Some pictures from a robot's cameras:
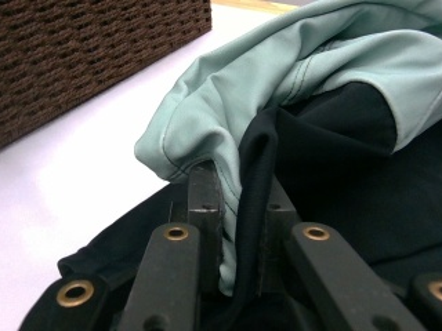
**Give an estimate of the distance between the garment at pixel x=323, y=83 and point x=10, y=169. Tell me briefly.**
It comes to 26.6 centimeters.

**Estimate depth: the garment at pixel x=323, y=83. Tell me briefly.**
Around 11.6 centimeters.

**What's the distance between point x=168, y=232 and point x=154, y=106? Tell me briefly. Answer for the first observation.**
24.8 centimeters or so.

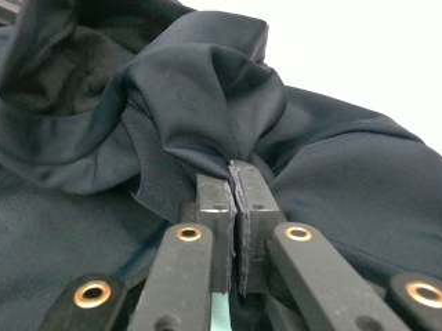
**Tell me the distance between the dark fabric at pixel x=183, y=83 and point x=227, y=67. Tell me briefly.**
Approximately 2.5 centimeters.

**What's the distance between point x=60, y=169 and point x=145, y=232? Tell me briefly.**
Looks like 5.2 centimeters.

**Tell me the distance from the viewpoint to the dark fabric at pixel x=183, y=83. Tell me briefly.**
About 10.9 centimeters from the camera.

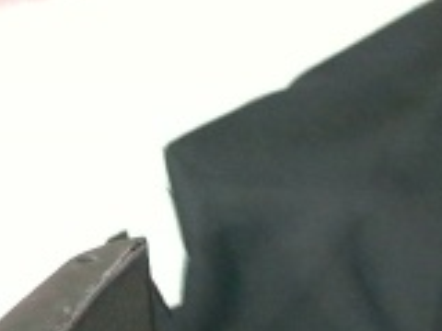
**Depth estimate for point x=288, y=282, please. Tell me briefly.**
Looks like 14.2 centimeters.

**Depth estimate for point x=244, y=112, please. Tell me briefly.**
17.6 centimeters.

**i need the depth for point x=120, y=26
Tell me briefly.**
The depth is 20.5 centimeters.

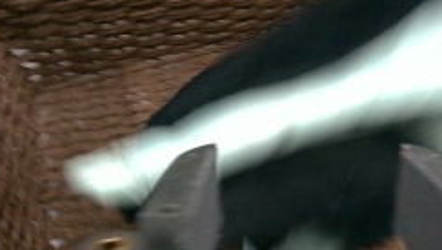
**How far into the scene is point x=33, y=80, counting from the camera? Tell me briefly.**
I'd estimate 33.5 centimeters.

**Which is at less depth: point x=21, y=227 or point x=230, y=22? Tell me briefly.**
I'd say point x=21, y=227.

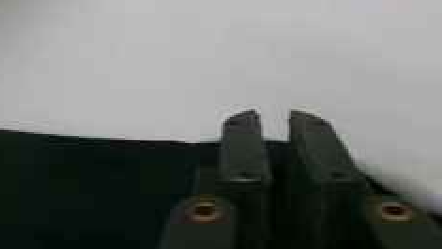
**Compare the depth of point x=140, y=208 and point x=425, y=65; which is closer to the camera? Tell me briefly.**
point x=140, y=208

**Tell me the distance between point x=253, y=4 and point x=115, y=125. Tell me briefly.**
10.6 centimeters

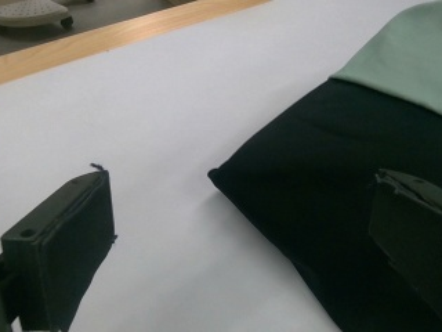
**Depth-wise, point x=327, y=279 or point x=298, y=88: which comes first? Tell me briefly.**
Point x=327, y=279, it seems.

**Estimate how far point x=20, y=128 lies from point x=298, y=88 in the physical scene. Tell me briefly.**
The distance is about 22.8 centimeters.

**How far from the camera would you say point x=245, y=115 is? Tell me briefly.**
23.6 centimeters.

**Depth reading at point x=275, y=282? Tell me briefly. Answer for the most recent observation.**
The camera is 15.6 centimeters from point x=275, y=282.

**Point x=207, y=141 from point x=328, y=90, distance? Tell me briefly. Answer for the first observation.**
Around 5.4 centimeters.

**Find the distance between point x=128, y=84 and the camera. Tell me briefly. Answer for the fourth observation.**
Point x=128, y=84 sits about 34.0 centimeters away.

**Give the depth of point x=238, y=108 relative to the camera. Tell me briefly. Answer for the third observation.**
Depth: 17.6 centimeters.

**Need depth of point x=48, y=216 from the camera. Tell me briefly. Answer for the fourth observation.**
Around 26.7 centimeters.

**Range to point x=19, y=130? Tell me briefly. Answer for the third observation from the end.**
Maybe 27.7 centimeters.

